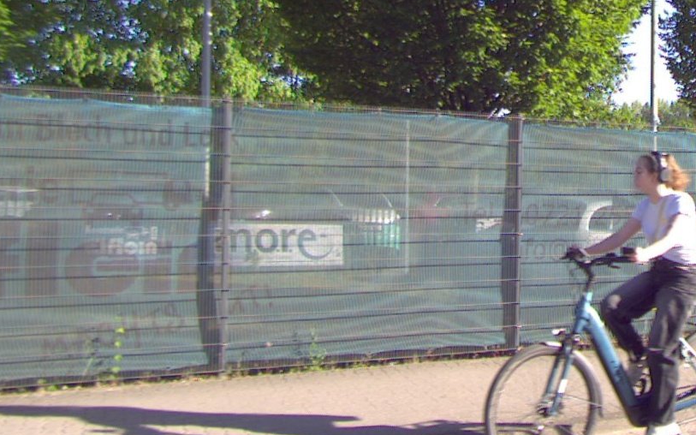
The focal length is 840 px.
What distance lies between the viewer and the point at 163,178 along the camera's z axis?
22.3ft

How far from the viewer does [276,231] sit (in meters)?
7.09

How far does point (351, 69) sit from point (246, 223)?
209 cm

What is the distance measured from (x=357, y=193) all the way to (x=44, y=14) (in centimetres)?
311

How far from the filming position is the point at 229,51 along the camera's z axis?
3574 cm

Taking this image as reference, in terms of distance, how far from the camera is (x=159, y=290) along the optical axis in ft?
22.6

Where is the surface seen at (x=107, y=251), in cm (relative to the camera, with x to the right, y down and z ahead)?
(-170, 23, 676)

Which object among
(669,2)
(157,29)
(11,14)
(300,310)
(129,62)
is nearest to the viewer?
(300,310)

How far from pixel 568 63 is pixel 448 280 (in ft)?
7.61

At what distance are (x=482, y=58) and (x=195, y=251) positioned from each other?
283cm

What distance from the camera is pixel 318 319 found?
7.19 metres

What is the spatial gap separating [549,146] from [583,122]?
41 cm

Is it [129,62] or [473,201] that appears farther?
[129,62]

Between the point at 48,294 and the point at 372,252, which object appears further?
the point at 372,252

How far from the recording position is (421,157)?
7.27 m

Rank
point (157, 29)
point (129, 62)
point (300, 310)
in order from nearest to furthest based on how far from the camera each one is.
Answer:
point (300, 310)
point (129, 62)
point (157, 29)

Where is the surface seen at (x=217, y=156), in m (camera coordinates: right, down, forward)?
(-0.97, -0.46, 6.92)

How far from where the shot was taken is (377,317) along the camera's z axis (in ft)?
24.0

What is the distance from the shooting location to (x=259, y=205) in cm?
703

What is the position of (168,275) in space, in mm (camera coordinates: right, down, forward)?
(-1305, 411, 6870)

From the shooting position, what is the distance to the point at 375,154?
720 cm

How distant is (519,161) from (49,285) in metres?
3.79
